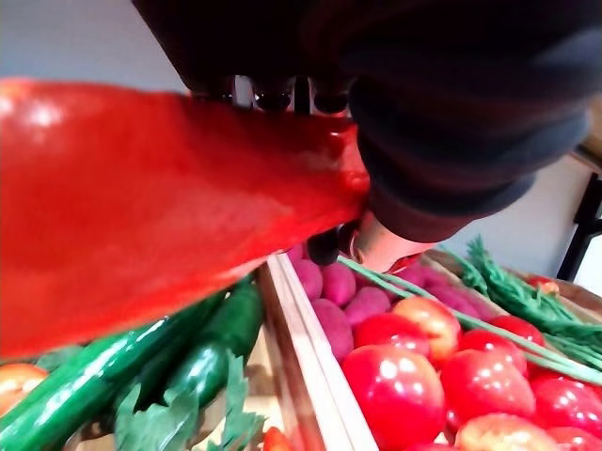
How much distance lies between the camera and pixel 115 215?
0.209 feet

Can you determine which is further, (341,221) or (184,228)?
(341,221)

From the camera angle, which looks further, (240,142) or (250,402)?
(250,402)

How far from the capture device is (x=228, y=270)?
0.285 feet

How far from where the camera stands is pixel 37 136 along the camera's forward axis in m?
0.054

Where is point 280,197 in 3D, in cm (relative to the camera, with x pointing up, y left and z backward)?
(1.1, 0.9, -8.9)

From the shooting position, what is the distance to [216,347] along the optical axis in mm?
181

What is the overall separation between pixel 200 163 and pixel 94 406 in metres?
0.132

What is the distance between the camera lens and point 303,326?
0.624 feet

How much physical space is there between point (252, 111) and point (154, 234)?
1.90 inches

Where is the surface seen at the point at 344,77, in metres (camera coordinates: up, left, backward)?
(0.047, -0.011, -0.086)

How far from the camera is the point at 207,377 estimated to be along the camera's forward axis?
0.534ft

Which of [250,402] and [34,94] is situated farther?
[250,402]

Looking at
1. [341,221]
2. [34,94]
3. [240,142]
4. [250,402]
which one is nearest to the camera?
[34,94]

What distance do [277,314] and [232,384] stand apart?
0.062 metres

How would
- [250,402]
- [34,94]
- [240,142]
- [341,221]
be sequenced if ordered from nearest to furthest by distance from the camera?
1. [34,94]
2. [240,142]
3. [341,221]
4. [250,402]

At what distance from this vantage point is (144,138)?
0.220 ft

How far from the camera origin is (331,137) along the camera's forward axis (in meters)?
0.108

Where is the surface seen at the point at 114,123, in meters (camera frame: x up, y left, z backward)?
(0.025, 0.043, -0.064)

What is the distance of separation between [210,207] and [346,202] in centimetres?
5.7

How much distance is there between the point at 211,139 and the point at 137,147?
18mm

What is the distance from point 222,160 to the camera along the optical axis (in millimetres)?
78

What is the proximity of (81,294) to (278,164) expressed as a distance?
0.059m
